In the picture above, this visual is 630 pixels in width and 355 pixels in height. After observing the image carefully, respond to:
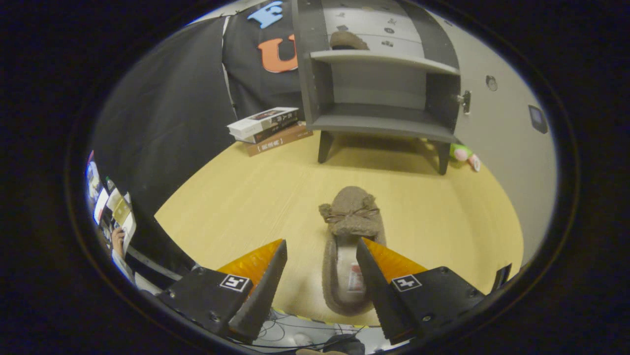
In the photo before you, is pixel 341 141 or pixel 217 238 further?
pixel 341 141

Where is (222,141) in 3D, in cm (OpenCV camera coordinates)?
(-56.4, -25.0, 77.3)

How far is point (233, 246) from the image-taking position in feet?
0.746

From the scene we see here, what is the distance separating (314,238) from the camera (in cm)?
24.1

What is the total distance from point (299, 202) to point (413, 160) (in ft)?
1.144

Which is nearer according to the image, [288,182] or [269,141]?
[288,182]

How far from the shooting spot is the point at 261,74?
2.015 feet

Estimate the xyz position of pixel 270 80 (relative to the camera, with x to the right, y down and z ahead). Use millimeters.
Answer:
(-252, -588, 634)

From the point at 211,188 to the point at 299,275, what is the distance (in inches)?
14.62

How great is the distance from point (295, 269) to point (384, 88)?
0.633 metres

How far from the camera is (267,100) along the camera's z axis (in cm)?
72.1

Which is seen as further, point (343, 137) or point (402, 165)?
point (343, 137)

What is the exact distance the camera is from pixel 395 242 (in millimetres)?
214

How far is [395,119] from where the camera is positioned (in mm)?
342

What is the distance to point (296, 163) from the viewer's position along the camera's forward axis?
17.54 inches

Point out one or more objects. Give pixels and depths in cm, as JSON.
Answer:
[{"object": "slipper", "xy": [350, 231], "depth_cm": 18.2}, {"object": "open cabinet", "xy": [379, 88], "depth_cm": 44.5}, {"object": "bench", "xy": [236, 207], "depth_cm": 31.3}]

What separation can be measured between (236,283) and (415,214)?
300mm

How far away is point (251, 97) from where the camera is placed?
28.79 inches
